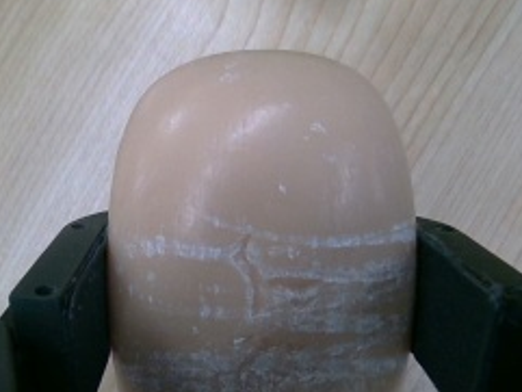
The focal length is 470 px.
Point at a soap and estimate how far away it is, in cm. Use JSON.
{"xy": [263, 215], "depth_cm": 6.9}
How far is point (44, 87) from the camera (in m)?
0.14
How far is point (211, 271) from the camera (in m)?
0.07
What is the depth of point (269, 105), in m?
0.07
